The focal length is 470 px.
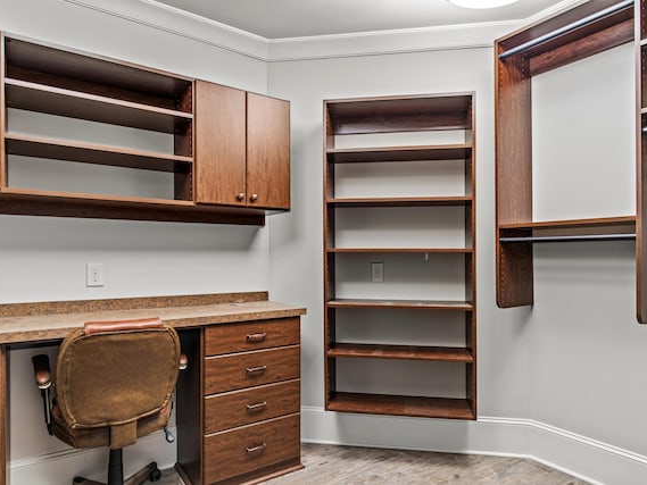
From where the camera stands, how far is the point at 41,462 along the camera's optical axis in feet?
7.37

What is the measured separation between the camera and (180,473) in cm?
251

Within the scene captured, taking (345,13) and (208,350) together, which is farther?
(345,13)

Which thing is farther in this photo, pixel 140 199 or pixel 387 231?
pixel 387 231

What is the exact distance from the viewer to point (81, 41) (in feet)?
7.95

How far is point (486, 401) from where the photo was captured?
9.06ft

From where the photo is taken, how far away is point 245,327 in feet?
7.70

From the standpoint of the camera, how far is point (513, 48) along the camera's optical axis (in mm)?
2446

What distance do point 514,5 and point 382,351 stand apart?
2.06m

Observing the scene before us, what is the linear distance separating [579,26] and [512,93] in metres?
0.48

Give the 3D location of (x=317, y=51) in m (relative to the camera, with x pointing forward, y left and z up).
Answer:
(2.98, 0.04, 1.22)

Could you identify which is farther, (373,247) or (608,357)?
(373,247)

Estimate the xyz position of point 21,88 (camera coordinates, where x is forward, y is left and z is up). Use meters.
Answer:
(1.99, 1.26, 0.64)

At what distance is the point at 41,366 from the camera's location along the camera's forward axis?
1896 millimetres

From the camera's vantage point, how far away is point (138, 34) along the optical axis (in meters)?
2.59

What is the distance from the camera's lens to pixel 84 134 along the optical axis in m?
2.42

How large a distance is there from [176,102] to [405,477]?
236 centimetres

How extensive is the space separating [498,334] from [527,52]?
162cm

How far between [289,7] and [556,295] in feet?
7.15

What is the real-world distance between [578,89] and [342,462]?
2413mm

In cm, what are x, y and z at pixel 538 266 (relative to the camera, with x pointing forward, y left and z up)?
(262, -123, -14)
